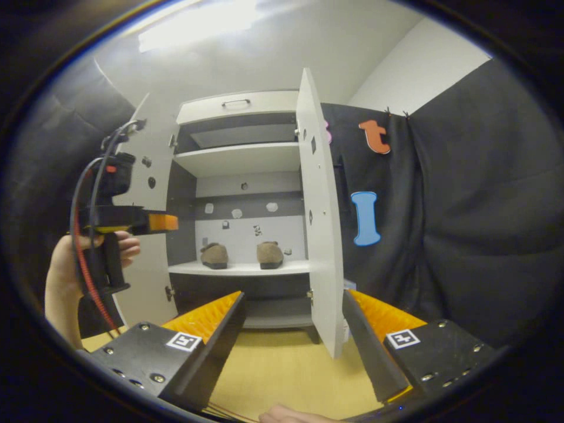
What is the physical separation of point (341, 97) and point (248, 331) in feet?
9.504

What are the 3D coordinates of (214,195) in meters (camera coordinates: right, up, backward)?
(-0.317, 0.087, -0.846)

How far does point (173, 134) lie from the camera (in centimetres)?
57.3

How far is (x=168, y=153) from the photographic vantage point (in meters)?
0.560

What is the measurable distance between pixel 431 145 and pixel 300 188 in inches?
35.56

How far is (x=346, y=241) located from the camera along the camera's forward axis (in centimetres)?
89.6

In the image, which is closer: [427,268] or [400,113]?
[427,268]

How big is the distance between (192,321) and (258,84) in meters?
2.477

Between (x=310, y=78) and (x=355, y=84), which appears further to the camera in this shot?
(x=355, y=84)

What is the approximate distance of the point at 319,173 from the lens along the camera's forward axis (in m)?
0.346

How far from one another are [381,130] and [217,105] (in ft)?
3.204

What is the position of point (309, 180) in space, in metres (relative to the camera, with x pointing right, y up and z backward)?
(0.068, 0.088, -0.466)

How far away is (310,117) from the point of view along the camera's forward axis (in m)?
0.384

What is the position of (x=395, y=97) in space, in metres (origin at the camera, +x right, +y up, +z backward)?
(1.002, 1.188, -1.173)

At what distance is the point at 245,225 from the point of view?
2.701 feet

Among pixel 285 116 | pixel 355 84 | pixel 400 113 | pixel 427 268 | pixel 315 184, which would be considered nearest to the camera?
pixel 315 184

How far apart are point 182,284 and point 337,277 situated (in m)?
0.591

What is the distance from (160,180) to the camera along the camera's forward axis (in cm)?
51.6

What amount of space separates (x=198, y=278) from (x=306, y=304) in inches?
19.31

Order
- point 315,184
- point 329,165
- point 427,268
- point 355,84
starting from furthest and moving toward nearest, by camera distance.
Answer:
point 355,84 > point 427,268 > point 315,184 > point 329,165

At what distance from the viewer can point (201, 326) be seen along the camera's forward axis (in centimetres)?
8.4

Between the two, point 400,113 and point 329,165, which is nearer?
point 329,165

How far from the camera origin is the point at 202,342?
0.214ft
